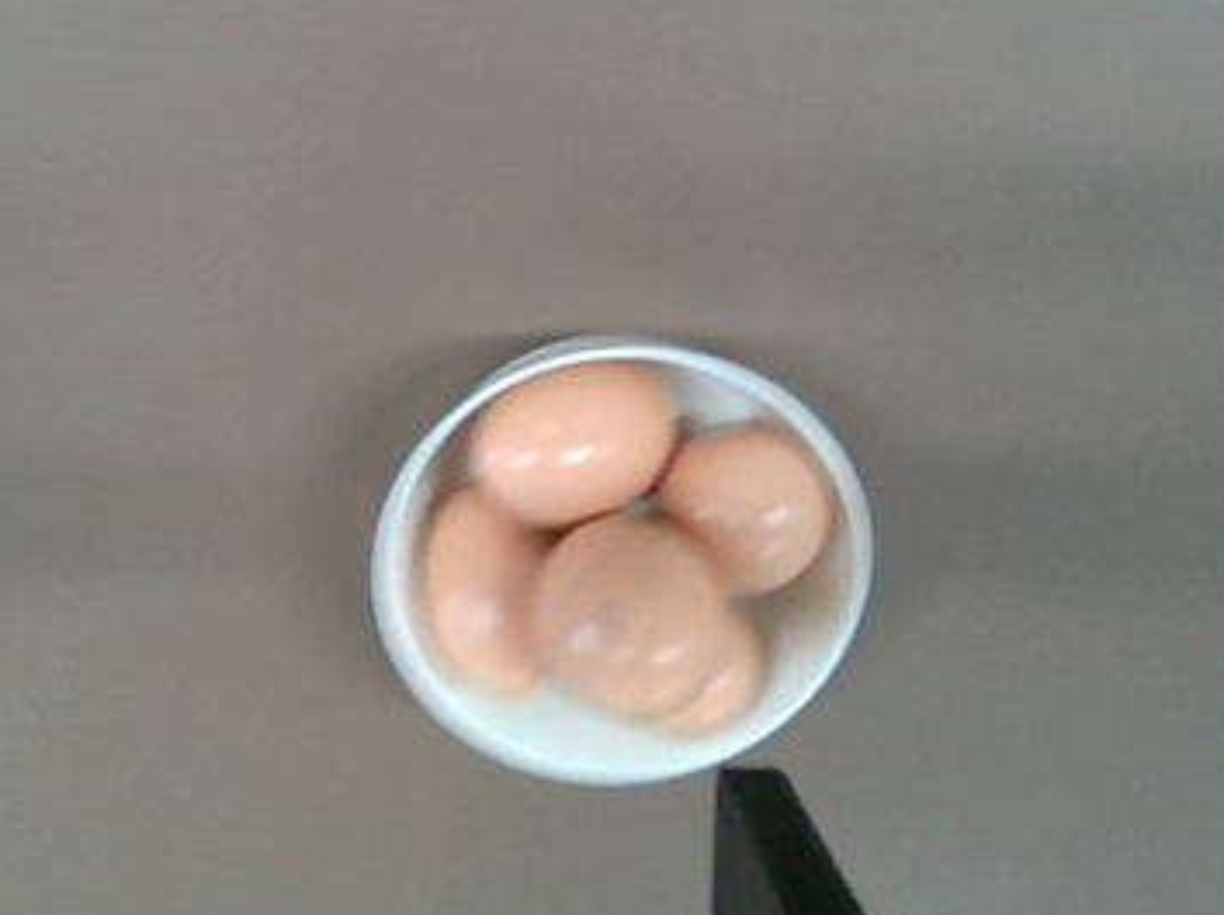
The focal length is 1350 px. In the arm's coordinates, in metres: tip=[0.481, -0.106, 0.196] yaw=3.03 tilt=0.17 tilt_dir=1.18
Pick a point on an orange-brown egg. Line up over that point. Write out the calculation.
Orange-brown egg: at (476, 563)
Spot straight below the gripper: (405, 328)
Gap right in the picture ≈ 0.019 m
Gap up in the picture ≈ -0.049 m
Picture right, in the arm's axes = (cos(yaw), sin(yaw)) = (cos(3.03), sin(3.03)) = (-0.994, 0.111)
Picture up, in the arm's axes = (-sin(yaw), cos(yaw)) = (-0.111, -0.994)
Move = gap right * picture right + gap up * picture up = 0.019 * (-0.994, 0.111) + (-0.049) * (-0.111, -0.994) = (-0.013, 0.051) m
New position = tip + move = (0.481, -0.106) + (-0.013, 0.051) = (0.468, -0.055) m
Distance to move = sqrt((-0.013)^2 + 0.051^2) = 0.053 m
Already lined up (within 0.02 m)? 0.053 >= 0.02, so no
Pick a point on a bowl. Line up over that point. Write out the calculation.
Bowl: at (556, 736)
Spot straight below the gripper: (405, 328)
Gap right in the picture ≈ 0.039 m
Gap up in the picture ≈ -0.097 m
Picture right, in the arm's axes = (cos(yaw), sin(yaw)) = (cos(3.03), sin(3.03)) = (-0.994, 0.111)
Picture up, in the arm's axes = (-sin(yaw), cos(yaw)) = (-0.111, -0.994)
Move = gap right * picture right + gap up * picture up = 0.039 * (-0.994, 0.111) + (-0.097) * (-0.111, -0.994) = (-0.028, 0.101) m
New position = tip + move = (0.481, -0.106) + (-0.028, 0.101) = (0.453, -0.005) m
Distance to move = sqrt((-0.028)^2 + 0.101^2) = 0.105 m
Already lined up (within 0.02 m)? 0.105 >= 0.02, so no
